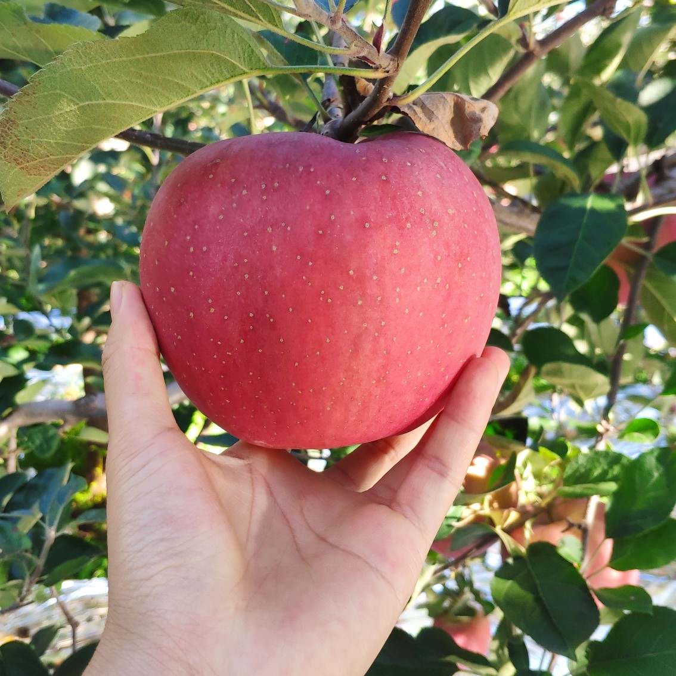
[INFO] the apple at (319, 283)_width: 9.7 cm.
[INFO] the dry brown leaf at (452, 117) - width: 1.7 cm.
